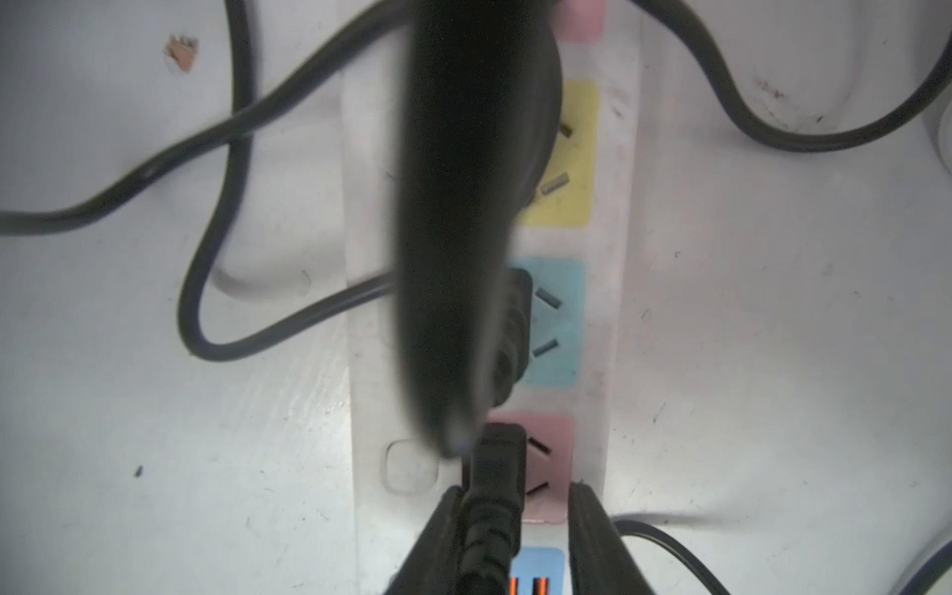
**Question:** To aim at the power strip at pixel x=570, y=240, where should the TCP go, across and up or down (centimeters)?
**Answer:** right by 1.7 cm / up by 6.1 cm

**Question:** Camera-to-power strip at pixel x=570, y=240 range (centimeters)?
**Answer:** 9.4 cm

